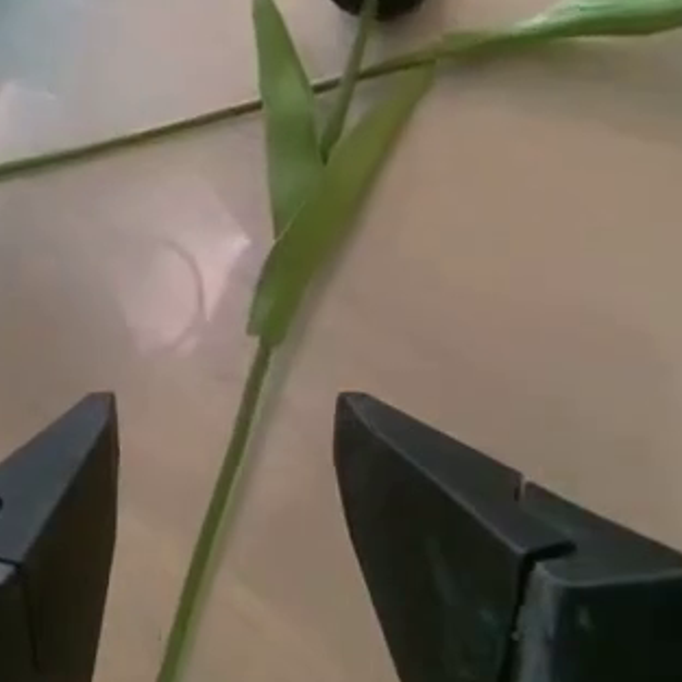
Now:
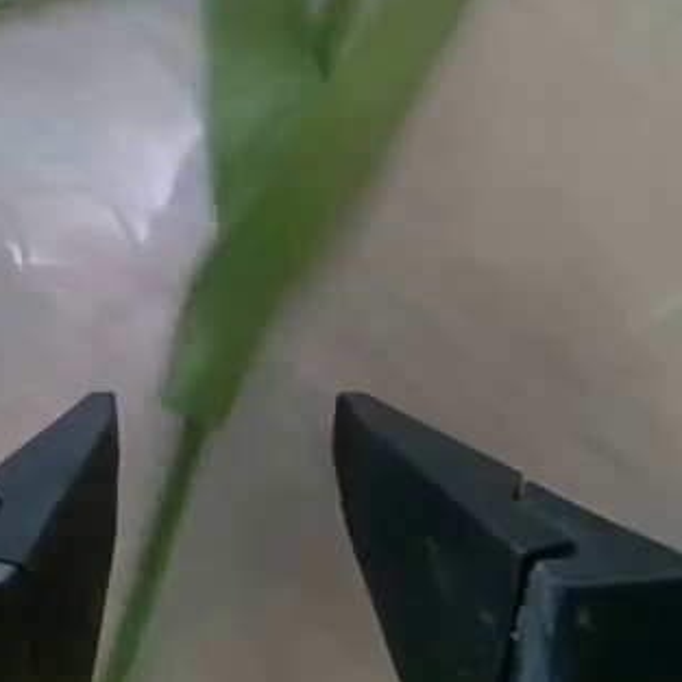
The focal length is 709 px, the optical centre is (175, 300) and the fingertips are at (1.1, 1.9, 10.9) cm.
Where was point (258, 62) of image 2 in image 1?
[292, 159]
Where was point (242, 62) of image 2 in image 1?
[290, 163]
